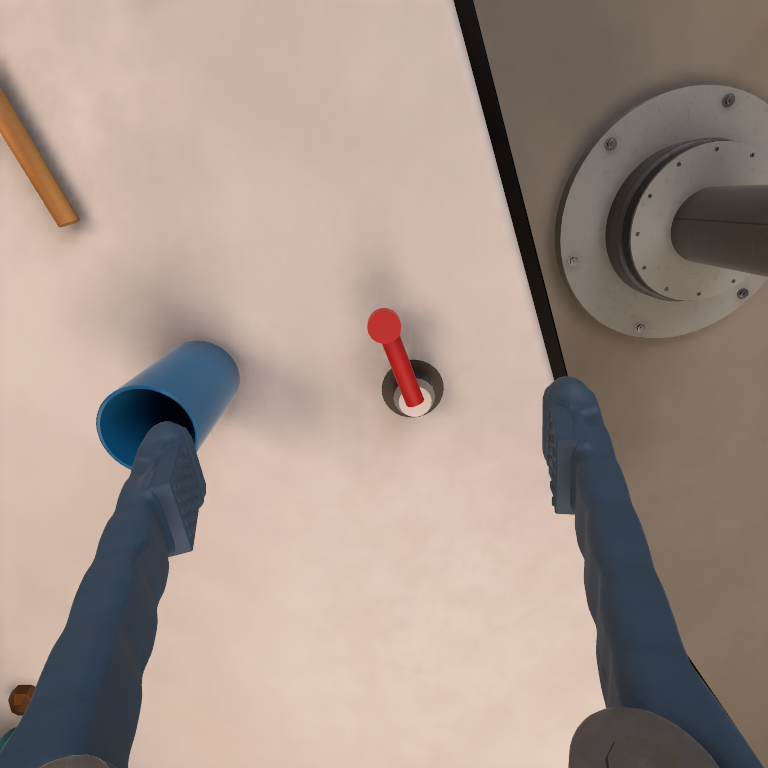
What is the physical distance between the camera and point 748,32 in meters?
0.97

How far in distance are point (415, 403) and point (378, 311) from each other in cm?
8.6

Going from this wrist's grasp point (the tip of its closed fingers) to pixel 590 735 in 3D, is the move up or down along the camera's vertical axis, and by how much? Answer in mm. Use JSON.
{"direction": "down", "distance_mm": 26}

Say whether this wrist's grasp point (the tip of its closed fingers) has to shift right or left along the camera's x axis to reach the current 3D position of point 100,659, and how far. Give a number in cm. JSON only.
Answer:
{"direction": "left", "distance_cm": 4.6}

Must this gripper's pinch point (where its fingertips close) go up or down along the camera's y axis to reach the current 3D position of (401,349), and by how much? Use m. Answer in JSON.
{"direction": "up", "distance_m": 0.047}

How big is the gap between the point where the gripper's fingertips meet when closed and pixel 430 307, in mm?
248

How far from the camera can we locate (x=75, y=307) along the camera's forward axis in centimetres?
39.9

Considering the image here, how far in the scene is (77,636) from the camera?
0.09 meters

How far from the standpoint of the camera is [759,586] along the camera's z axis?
1513mm

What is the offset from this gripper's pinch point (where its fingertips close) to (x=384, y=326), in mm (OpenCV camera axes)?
(6, -63, 185)

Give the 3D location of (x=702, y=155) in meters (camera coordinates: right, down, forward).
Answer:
(0.627, -0.450, 0.935)

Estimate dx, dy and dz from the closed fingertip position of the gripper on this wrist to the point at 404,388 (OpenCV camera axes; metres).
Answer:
(0.022, -0.016, 0.215)

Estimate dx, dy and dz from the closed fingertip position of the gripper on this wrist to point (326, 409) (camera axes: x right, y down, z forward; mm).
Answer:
(-47, 4, 262)

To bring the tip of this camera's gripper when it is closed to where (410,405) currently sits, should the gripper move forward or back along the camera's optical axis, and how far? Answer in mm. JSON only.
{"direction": "forward", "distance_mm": 221}

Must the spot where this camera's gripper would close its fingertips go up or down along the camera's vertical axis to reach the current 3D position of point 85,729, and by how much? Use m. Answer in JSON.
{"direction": "down", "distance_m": 0.035}

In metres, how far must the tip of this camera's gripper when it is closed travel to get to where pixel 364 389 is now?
0.26

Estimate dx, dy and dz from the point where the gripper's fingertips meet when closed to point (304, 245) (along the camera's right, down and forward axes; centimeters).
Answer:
(-5.9, -13.2, 20.8)

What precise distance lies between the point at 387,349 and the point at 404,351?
1.4 cm

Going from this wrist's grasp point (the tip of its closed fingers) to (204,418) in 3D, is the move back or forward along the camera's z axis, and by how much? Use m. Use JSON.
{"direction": "forward", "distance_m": 0.158}

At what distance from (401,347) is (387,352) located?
0.01 m
